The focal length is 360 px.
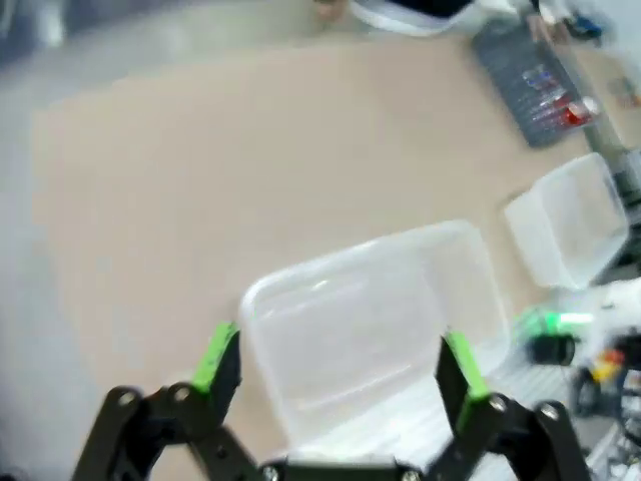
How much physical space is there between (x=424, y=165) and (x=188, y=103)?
0.401 m

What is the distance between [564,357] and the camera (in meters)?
0.675

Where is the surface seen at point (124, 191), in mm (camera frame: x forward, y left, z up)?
(451, 272, 75)

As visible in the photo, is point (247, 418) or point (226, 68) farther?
point (226, 68)

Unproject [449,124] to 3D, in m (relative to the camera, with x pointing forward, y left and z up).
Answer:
(0.643, -0.248, 0.232)

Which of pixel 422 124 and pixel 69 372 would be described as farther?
pixel 69 372

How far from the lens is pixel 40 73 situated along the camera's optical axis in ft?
3.821

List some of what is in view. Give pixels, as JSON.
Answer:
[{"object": "basket", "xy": [536, 86]}]

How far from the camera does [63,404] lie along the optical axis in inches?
33.70

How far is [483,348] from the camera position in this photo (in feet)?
1.637

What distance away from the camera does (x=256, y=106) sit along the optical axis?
0.537m

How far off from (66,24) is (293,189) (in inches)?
67.92

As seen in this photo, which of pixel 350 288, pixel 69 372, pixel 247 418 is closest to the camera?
pixel 247 418

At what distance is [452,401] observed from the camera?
0.365 ft

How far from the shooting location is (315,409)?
18.10 inches

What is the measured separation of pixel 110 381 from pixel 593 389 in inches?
44.07

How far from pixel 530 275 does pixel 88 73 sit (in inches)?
71.19

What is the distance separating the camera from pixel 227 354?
0.122m
